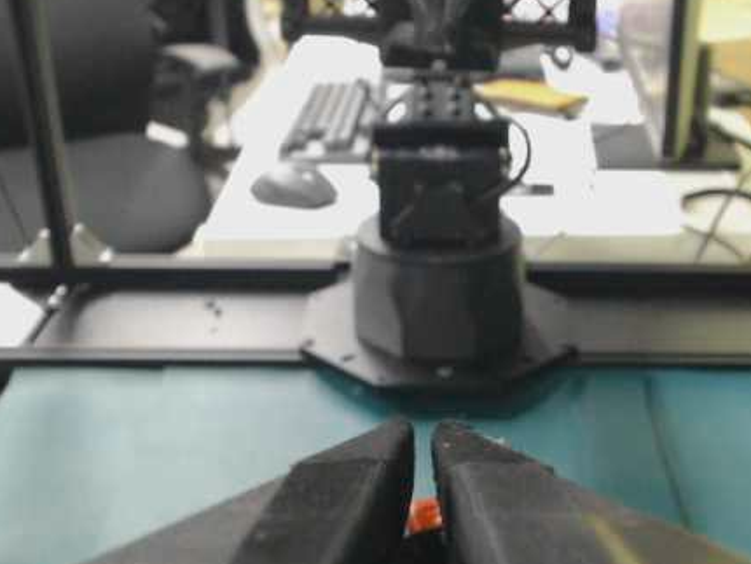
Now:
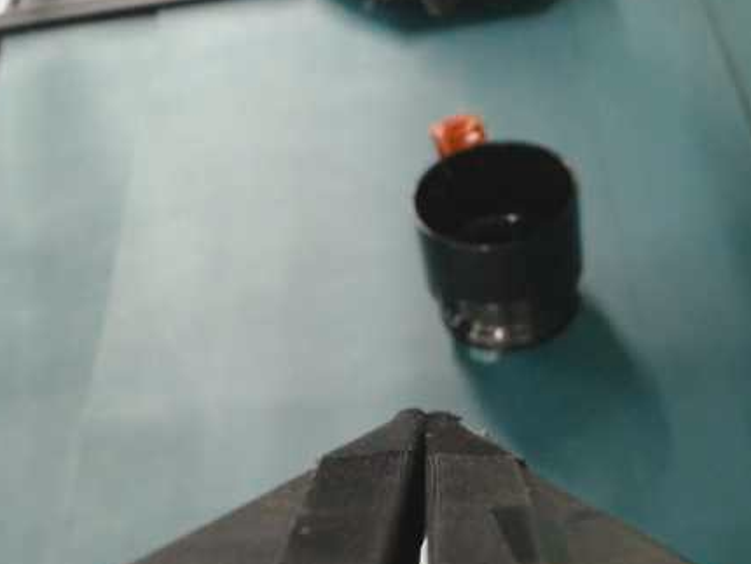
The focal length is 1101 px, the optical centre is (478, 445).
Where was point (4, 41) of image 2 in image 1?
[16, 371]
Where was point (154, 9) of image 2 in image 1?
[162, 365]
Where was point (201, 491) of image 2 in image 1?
out of view
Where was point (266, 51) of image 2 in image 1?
[258, 416]
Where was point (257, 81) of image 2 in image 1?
[245, 440]
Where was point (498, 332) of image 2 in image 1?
out of view
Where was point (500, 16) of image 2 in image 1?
[475, 417]
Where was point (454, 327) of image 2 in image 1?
out of view
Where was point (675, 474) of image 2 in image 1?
out of view
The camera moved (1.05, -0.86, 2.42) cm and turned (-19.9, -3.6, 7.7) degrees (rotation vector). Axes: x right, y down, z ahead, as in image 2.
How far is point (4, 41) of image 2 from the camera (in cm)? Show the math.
Same point in image 1: (16, 371)
Lens distortion: too large to triangulate
Estimated depth ~ 74.4 cm
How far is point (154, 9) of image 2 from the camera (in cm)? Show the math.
Same point in image 1: (162, 365)
Lens distortion: too large to triangulate
Estimated depth ~ 74.2 cm
